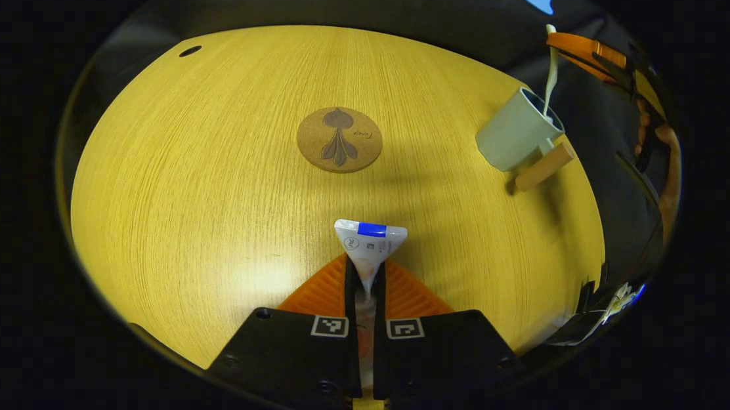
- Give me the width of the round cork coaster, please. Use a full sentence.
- A grasp on the round cork coaster requires a jaw opening of about 83 mm.
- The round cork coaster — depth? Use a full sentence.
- Measured from the camera, the round cork coaster is 201 mm away.
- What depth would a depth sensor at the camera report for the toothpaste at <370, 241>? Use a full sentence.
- Relative to the camera, the toothpaste at <370, 241> sits at a depth of 121 mm.
